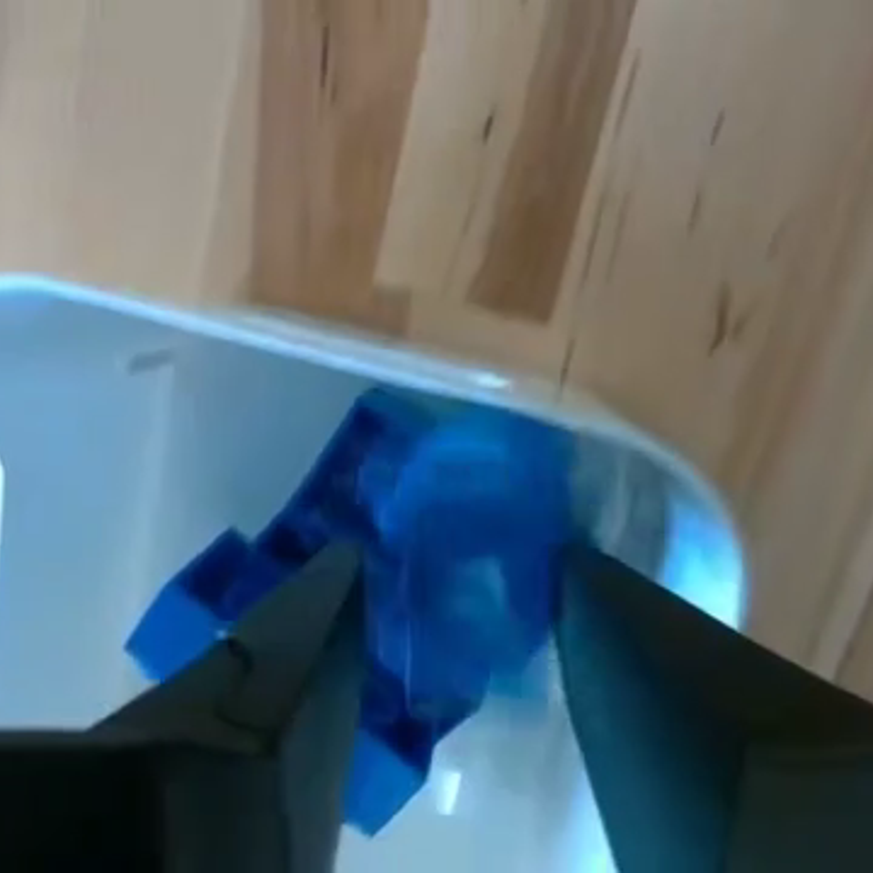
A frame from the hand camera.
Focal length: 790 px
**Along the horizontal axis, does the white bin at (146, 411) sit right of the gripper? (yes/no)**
no

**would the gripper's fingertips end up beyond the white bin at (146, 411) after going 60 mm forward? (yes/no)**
no

